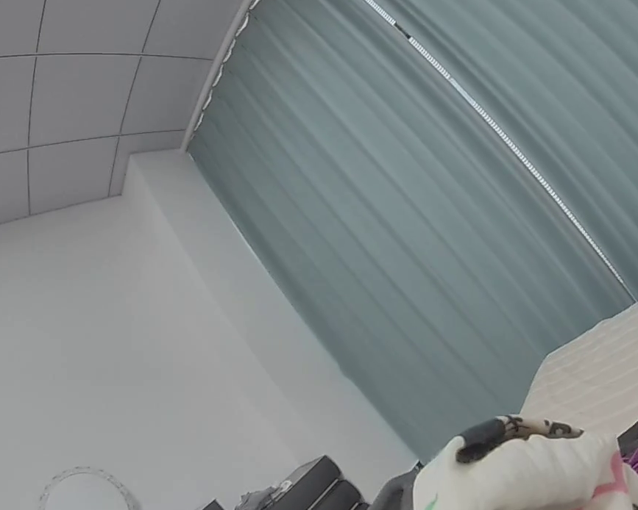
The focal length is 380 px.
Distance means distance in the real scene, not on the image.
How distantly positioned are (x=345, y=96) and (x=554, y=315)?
146.6 centimetres

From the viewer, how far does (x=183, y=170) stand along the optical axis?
2861mm

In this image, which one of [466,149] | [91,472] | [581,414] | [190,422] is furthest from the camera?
[190,422]

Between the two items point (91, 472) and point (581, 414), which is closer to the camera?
point (581, 414)

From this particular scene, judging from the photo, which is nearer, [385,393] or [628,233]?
[628,233]

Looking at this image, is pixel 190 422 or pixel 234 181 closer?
pixel 190 422

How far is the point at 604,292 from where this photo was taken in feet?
4.07

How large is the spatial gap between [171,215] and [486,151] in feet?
6.59

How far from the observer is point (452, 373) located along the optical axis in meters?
1.87

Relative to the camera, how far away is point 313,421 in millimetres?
2144

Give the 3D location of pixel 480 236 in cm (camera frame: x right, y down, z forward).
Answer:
(70.7, -8.7, 157.5)

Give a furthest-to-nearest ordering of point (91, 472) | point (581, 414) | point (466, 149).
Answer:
point (91, 472) → point (466, 149) → point (581, 414)

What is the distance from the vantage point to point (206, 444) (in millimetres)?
2120

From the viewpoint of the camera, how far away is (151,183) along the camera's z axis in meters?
2.64

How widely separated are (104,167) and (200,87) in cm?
87.5

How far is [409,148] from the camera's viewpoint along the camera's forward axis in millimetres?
1713

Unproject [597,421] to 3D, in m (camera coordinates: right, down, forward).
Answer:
(0.585, 0.363, 0.627)

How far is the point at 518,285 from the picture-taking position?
1.50 metres

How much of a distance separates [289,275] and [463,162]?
1.38 m

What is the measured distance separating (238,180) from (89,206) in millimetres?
1186

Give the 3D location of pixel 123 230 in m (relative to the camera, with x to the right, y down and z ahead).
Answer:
(-1.451, -0.190, 2.770)

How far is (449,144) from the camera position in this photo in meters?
1.57

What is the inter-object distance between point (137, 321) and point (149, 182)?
93.3 cm
